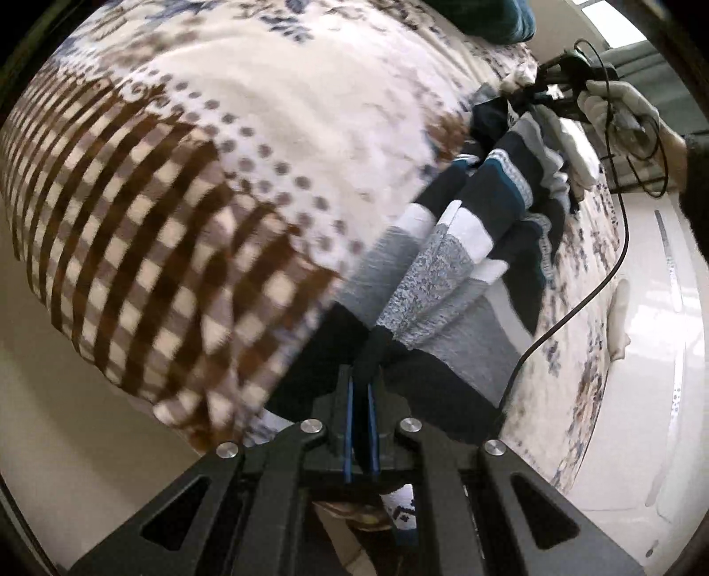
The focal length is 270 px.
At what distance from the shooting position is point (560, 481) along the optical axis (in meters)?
0.389

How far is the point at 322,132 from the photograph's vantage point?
0.170 metres

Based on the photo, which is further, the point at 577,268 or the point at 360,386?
the point at 577,268

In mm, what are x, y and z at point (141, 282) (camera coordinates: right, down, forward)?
(-119, -10, 111)

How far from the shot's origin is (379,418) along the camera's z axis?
0.267 ft

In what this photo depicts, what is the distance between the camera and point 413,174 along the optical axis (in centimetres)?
21.1

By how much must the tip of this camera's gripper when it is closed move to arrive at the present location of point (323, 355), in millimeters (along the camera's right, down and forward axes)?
(-22, -2, 28)

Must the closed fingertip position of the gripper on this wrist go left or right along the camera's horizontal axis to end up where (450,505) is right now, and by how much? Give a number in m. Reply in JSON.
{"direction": "right", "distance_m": 0.019}

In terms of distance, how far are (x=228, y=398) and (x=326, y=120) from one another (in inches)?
7.97

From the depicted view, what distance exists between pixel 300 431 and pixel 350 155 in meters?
0.182

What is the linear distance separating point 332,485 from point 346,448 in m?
0.012

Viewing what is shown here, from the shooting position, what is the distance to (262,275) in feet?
0.477

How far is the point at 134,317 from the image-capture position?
109mm

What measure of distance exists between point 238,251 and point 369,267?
85 millimetres

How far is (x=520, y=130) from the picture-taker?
0.742ft

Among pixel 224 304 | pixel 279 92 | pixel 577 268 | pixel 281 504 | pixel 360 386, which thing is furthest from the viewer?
pixel 577 268

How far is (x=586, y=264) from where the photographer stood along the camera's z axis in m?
0.481

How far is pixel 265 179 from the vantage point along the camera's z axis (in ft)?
0.480

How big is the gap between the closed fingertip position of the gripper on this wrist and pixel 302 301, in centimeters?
5.5

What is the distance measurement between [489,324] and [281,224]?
198 millimetres

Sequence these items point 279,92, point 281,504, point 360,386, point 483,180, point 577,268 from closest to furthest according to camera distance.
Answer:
1. point 281,504
2. point 360,386
3. point 279,92
4. point 483,180
5. point 577,268

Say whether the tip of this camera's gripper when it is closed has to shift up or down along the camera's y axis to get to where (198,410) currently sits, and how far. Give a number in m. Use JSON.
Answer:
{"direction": "down", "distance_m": 0.029}

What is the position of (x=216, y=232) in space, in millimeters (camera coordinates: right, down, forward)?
(-79, -37, 129)

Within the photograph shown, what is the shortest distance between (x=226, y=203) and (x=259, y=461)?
0.132 meters

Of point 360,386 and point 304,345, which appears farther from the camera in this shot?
point 304,345

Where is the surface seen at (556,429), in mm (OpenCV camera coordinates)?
(349, 229, 349)

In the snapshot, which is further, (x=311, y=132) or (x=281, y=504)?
(x=311, y=132)
